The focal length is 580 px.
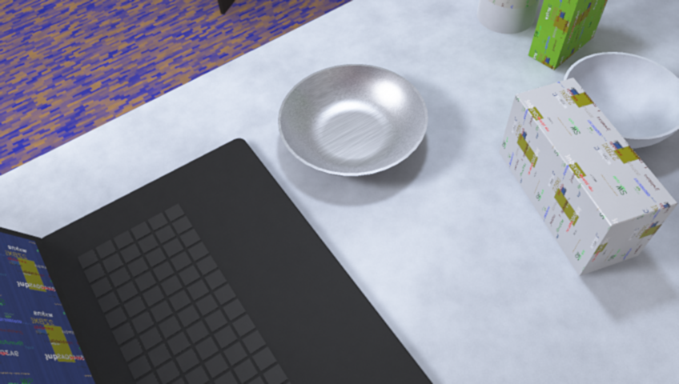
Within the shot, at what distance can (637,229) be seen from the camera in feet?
1.683

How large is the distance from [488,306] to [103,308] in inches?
14.26

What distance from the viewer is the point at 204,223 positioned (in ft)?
1.975

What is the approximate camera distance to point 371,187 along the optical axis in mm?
633

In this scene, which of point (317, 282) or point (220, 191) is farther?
point (220, 191)

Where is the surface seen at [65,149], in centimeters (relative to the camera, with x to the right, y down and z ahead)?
(-32.2, -5.0, 68.5)

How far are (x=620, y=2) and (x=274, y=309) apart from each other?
24.70 inches

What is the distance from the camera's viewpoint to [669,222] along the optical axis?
0.592 meters

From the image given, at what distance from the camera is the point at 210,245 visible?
587 millimetres

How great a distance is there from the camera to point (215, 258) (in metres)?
0.578

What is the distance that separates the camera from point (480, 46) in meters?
0.754

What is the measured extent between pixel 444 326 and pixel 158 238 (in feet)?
0.971

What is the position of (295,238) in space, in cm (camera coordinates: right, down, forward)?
(-4.5, 4.6, 58.7)

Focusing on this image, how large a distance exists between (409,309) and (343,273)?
0.071 m

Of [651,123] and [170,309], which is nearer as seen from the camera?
[170,309]

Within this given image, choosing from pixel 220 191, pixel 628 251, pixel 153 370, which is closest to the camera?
pixel 153 370

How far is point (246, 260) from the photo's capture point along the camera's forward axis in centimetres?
57.5
